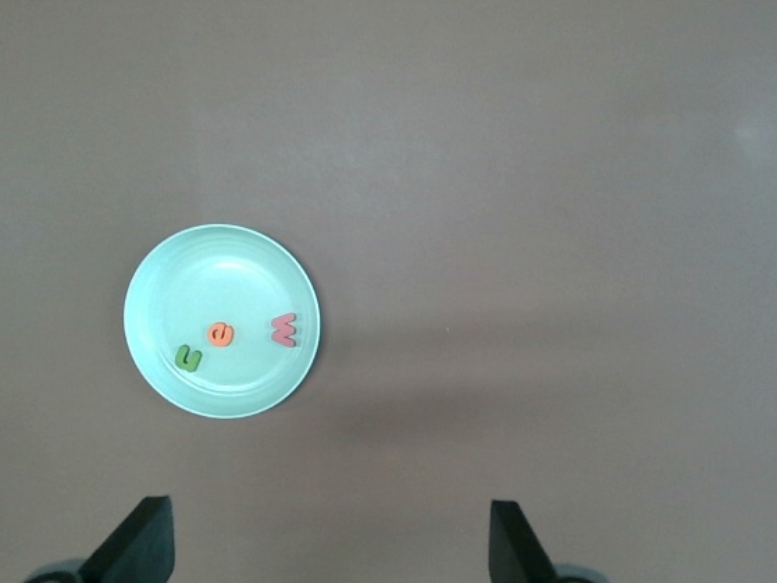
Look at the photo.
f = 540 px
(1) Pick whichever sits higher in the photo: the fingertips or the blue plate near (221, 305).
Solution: The blue plate near (221, 305).
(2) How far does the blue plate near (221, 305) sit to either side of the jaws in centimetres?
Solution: 14.2 centimetres left.
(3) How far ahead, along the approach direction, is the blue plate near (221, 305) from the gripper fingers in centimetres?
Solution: 40.4 centimetres.
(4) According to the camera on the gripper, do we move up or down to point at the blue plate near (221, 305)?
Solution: Up.
